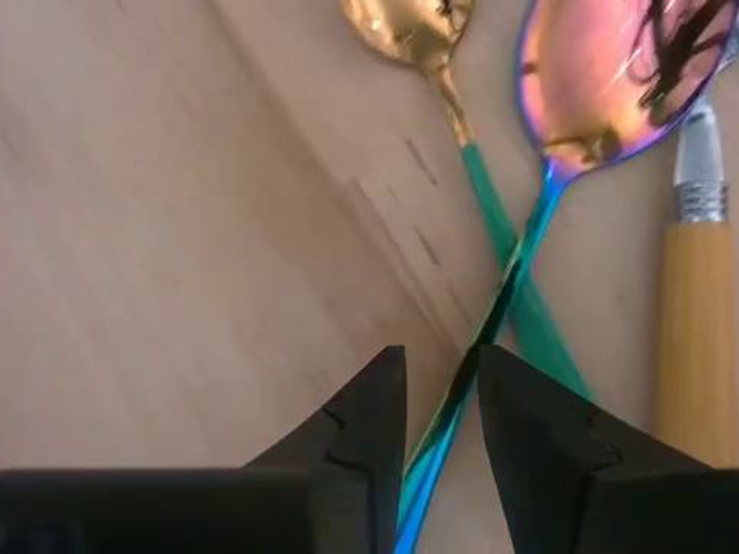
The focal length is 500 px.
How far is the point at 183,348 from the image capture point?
0.136 m

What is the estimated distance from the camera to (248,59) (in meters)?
0.136

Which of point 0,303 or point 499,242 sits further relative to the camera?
point 0,303

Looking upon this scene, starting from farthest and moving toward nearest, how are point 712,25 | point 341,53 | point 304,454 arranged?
1. point 341,53
2. point 712,25
3. point 304,454

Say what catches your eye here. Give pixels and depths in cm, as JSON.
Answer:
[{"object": "green handle", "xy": [491, 203], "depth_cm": 12.1}, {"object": "iridescent spoon", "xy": [607, 77], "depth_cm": 11.0}]

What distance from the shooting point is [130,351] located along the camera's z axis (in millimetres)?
139

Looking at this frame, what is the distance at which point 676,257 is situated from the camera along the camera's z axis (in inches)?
4.23

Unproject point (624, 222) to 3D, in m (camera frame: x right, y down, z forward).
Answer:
(0.061, -0.013, 0.116)

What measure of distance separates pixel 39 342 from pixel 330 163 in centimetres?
9.6

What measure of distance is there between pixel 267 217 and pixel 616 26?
0.095 meters

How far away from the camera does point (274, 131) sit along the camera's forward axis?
0.439 ft

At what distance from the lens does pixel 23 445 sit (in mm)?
144

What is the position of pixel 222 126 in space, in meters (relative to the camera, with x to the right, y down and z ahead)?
(-0.039, -0.040, 0.137)

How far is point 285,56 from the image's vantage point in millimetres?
134

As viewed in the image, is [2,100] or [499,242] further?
[2,100]

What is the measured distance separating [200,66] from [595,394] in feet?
0.437

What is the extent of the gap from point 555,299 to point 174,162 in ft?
0.349

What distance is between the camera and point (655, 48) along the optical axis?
107mm
